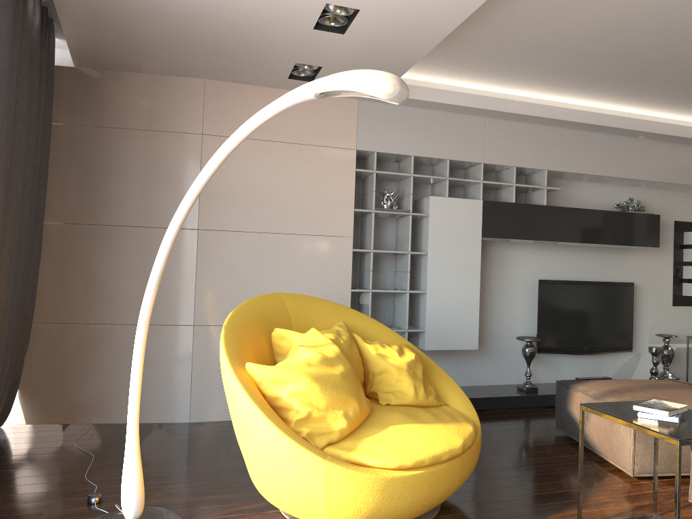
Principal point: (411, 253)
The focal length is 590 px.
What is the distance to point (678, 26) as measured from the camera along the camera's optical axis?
142 inches

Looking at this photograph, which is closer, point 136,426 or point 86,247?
point 136,426

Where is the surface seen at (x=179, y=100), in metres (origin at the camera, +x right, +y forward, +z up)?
(-1.68, 4.31, 1.11)

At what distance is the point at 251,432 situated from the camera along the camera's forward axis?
232cm

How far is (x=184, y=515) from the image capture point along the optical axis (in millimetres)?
2708

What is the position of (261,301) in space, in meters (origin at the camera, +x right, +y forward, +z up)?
(-0.77, 3.07, -0.25)

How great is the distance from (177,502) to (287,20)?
2.55 m

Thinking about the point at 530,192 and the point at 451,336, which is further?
the point at 530,192

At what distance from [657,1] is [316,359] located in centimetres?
266

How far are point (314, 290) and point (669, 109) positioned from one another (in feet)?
11.6

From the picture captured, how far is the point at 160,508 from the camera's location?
2617 mm

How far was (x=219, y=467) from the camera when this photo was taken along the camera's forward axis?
11.0 feet

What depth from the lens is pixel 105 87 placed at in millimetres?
4222

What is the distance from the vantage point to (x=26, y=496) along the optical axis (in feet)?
9.38

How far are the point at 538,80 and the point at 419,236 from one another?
160 cm

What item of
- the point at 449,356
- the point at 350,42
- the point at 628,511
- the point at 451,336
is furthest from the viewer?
the point at 449,356

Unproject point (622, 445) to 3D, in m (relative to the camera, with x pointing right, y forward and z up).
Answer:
(1.22, 3.45, -1.11)

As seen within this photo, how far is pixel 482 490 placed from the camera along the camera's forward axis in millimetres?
3142

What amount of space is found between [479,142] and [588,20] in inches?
65.7

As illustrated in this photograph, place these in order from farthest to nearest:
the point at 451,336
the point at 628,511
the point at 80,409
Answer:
the point at 451,336 → the point at 80,409 → the point at 628,511

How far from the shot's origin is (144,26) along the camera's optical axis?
135 inches

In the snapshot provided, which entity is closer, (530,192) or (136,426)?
(136,426)

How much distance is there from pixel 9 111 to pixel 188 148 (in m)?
1.46
